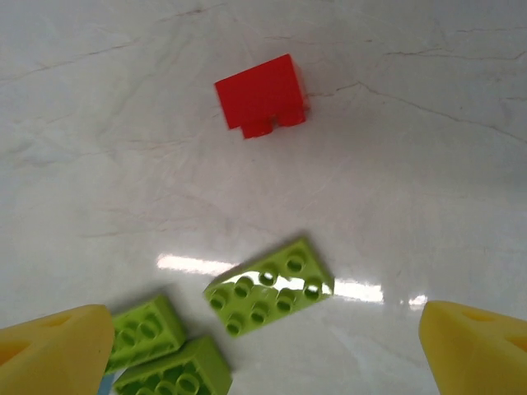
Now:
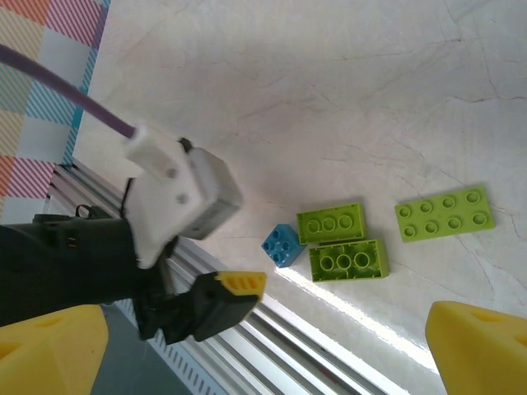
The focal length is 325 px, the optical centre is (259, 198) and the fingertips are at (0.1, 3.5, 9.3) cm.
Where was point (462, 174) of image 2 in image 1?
[273, 223]
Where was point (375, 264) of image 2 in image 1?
[206, 385]
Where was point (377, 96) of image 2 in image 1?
[118, 125]
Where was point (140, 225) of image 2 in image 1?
out of view
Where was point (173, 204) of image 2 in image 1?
out of view
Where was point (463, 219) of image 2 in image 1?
[293, 295]
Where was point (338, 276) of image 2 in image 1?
out of view
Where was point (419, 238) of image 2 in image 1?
[249, 330]
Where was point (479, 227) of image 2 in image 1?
[315, 301]
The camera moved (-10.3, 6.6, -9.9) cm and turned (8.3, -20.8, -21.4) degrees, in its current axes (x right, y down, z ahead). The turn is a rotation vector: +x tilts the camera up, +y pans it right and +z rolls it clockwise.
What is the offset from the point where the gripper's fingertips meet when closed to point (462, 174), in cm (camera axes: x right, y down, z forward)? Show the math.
In image 1: (273, 223)
Lens distortion: small
Corrected for the turn = (273, 223) rotated by (-8.3, 20.8, 21.4) degrees = (377, 302)
Parallax in y = 302 - 174 = 128 px
Pixels from centre = 302 - 198 = 104 px
Depth = (focal length × move down - pixels from centre × move ahead) / parallax = (325 × 6.6 - 104 × (-9.9)) / 128 = (2145 - (-1029.6)) / 128 = 3174.6 / 128 = 24.8 cm
Right of the camera ≈ 15.7 cm
Down from the camera ≈ -1.8 cm
Offset = (right, down, depth) - fingertips = (15.7, -1.8, 24.8) - (0.1, 3.5, 9.3) = (15.6, -5.3, 15.5) cm
If I closed now, would that point be between the fingertips? no
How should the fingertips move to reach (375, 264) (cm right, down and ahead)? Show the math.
In image 1: (206, 385)
Lens distortion: small
Corrected for the turn = (206, 385) rotated by (-8.3, 20.8, 21.4) degrees = (245, 432)
Parallax in y = 432 - 264 = 168 px
Pixels from centre = 432 - 198 = 234 px
Depth = (focal length × move down - pixels from centre × move ahead) / parallax = (325 × 6.6 - 234 × (-9.9)) / 168 = (2145 - (-2316.6)) / 168 = 4461.6 / 168 = 26.6 cm
Right of the camera = (x - centre x) × depth / focal length = (375 - 259) × 26.6 / 325 = 9.5 cm
Down from the camera = (y - centre y) × depth / focal length = (264 - 198) × 26.6 / 325 = 5.4 cm
Offset = (right, down, depth) - fingertips = (9.5, 5.4, 26.6) - (0.1, 3.5, 9.3) = (9.4, 1.9, 17.3) cm
If I closed now, would that point be between the fingertips? no
